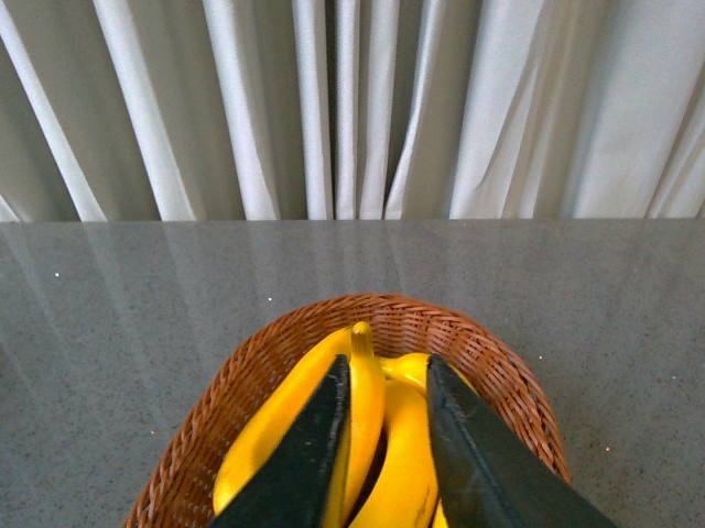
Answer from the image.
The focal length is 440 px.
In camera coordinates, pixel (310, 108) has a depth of 575 millimeters.
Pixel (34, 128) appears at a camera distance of 628 millimeters.
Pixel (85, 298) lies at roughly 520 millimeters from the camera.
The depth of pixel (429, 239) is 617 millimeters.
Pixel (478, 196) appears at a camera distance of 632 millimeters.
